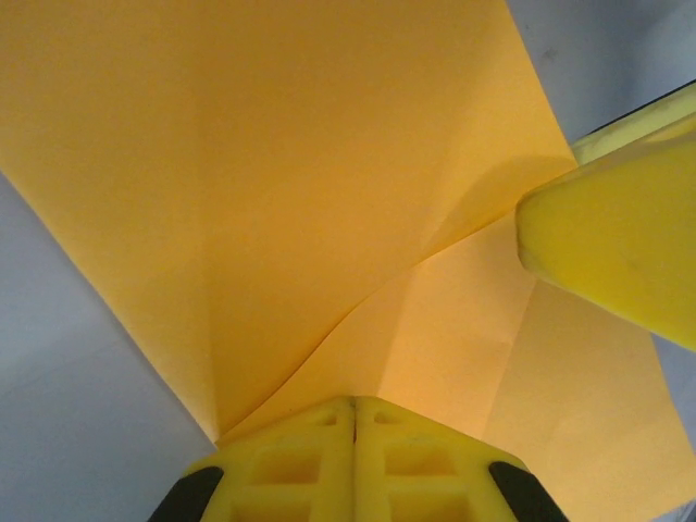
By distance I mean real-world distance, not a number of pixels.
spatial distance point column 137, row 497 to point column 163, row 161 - 6cm
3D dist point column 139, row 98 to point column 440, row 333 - 8cm
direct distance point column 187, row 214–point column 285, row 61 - 3cm
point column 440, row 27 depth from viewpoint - 9cm
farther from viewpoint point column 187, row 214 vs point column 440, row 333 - Point column 440, row 333
